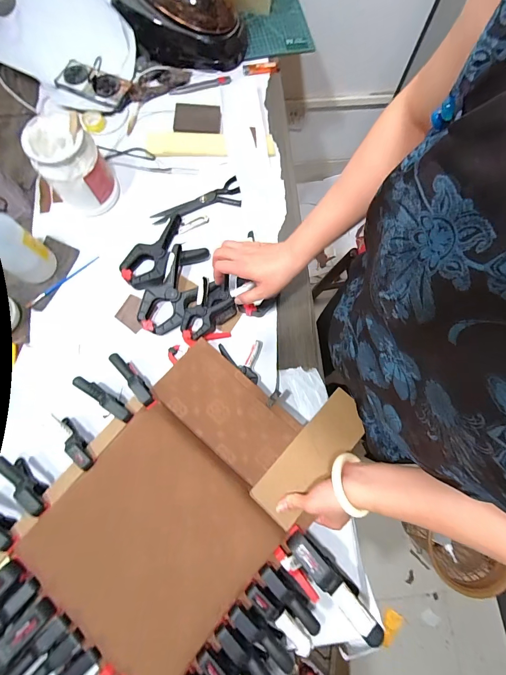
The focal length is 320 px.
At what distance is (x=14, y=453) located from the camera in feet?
1.869

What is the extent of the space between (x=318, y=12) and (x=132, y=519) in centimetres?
148.3

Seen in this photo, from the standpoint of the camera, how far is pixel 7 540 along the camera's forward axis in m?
0.460

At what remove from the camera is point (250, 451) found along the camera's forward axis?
1.723ft

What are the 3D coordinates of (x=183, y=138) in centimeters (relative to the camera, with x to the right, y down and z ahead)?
(-15.8, -44.8, 72.2)

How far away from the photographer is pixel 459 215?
0.565ft

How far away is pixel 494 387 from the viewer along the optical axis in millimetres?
182

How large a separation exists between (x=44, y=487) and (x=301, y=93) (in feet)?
4.906

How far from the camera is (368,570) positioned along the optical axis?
1.240 m

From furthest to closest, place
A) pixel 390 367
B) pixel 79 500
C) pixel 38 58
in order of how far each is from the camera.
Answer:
pixel 38 58 > pixel 79 500 > pixel 390 367

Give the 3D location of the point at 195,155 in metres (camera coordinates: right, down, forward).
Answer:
(-0.132, -0.418, 0.733)

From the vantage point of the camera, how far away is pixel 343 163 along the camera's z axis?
65.21 inches

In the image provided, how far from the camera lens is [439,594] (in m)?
1.259

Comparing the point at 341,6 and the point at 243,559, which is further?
the point at 341,6

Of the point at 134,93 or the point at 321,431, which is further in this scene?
the point at 134,93

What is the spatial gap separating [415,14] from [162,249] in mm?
1201

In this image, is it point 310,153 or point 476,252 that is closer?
point 476,252

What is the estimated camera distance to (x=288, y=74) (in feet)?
3.806

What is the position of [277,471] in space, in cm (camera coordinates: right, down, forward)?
(3.9, 21.4, 51.0)

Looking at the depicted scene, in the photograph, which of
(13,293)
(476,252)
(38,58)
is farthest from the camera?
(38,58)

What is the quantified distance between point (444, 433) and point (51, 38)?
1390 mm

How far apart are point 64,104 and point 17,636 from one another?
3.328ft

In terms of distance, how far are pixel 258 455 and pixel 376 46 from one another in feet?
4.677
